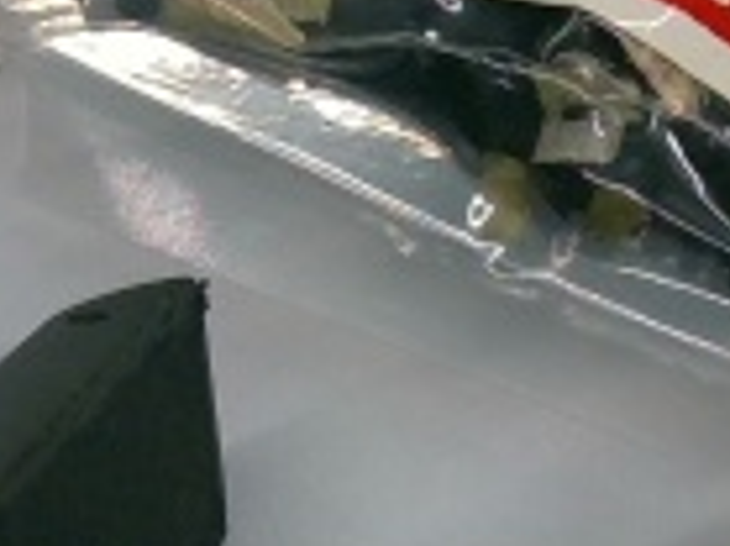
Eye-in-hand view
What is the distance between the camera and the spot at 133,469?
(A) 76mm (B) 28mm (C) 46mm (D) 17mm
A
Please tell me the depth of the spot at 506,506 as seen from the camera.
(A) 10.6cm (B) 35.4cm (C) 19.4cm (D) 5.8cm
A
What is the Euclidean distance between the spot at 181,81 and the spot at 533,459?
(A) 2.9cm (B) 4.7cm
B
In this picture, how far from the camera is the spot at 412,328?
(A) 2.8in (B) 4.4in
B
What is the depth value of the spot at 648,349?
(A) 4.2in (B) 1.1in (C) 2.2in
A
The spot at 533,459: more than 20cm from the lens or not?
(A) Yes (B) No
B
